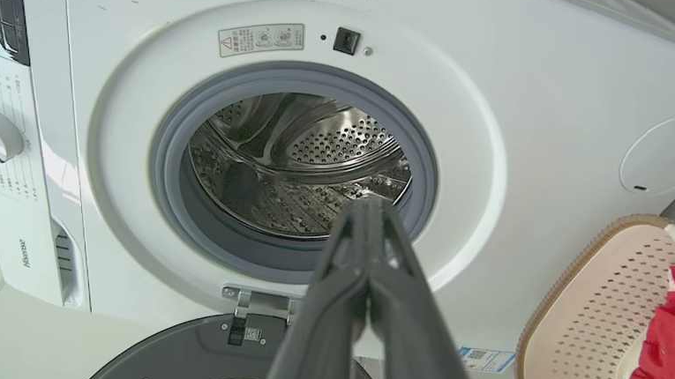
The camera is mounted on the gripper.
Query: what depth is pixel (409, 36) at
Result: It's 16.0 inches away.
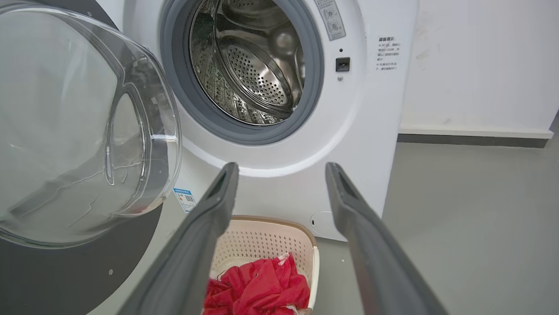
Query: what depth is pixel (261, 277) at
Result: It's 19.1 inches away.
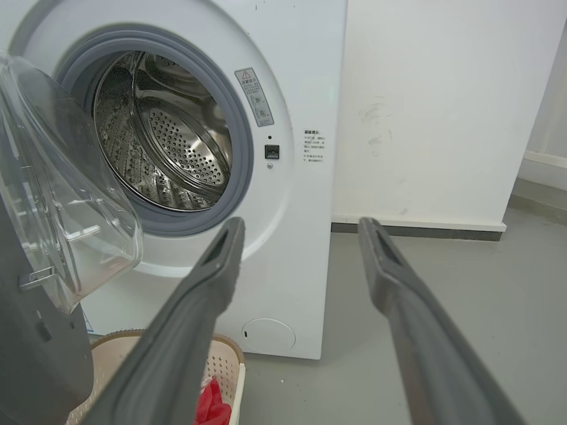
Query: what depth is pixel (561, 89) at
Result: It's 45.4 inches away.
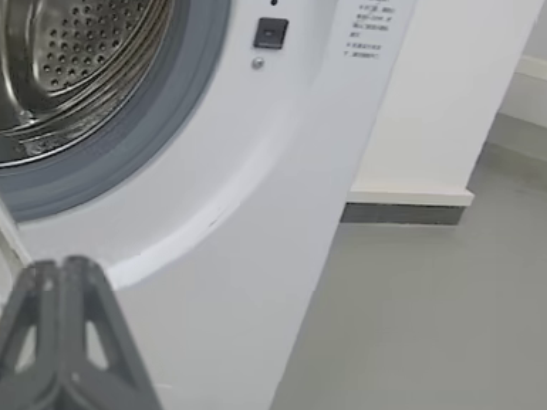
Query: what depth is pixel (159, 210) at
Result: It's 22.5 inches away.
